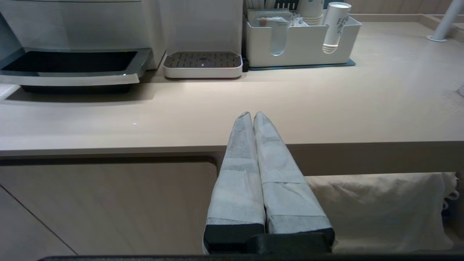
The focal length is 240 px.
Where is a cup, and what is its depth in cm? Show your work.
Position in the image: (337, 15)
Edges: (323, 22), (342, 28)
Apparent span = √((342 − 323)² + (28 − 22)²) = 20 px
Physical span ≈ 4.8 cm
Distance from the camera = focal length × physical span / apparent span = 240 × 4.8 / 20 = 57.6 cm
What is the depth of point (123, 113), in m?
0.460
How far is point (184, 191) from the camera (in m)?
0.473
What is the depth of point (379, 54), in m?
0.689
